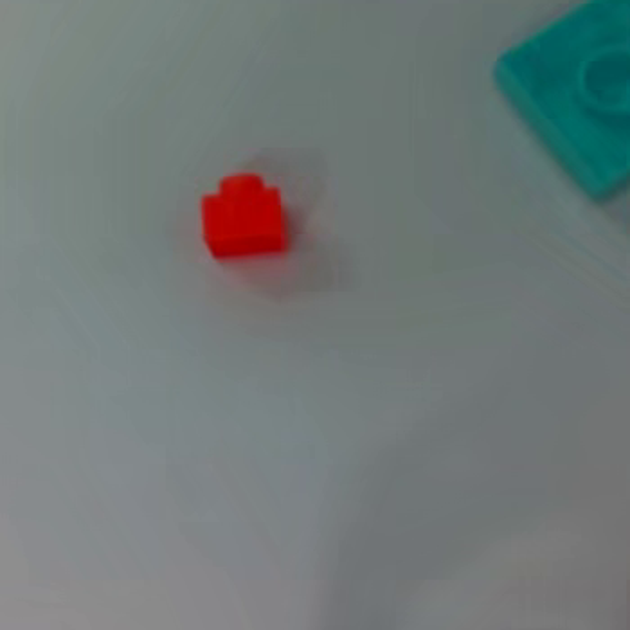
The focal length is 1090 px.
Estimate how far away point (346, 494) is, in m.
0.208
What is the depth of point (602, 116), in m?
0.214
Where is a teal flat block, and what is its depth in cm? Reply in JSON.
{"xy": [616, 85], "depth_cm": 21.5}
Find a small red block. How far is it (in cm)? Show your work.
Pixel: (242, 218)
Edge pixels: (199, 222), (287, 210)
Size in pixels = √((287 − 199)² + (222 − 210)²) = 89 px
Real size ≈ 1.7 cm
Depth = focal length × real size / size in pixels = 1090 × 1.7 / 89 = 20.8 cm
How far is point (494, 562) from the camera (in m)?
0.202
